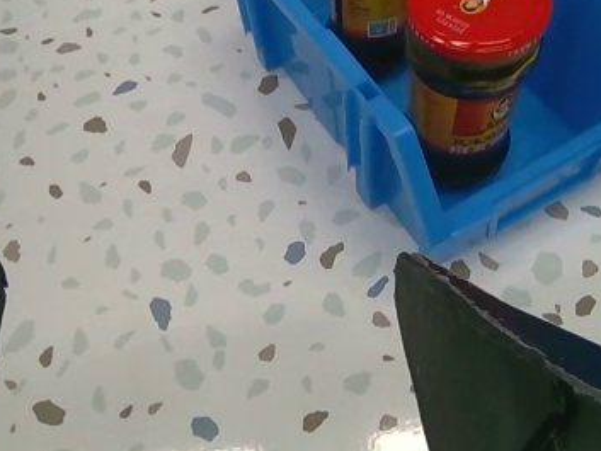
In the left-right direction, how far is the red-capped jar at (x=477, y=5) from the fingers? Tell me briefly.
Something like 12.1 cm to the right.
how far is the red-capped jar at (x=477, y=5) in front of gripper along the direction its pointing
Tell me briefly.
About 17.6 cm.
